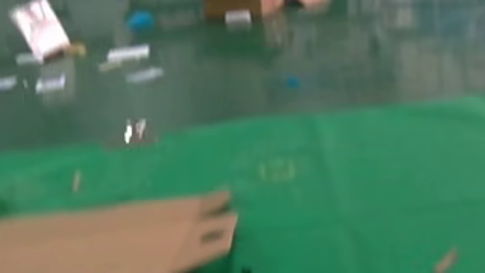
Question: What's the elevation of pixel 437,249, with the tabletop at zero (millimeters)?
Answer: 0

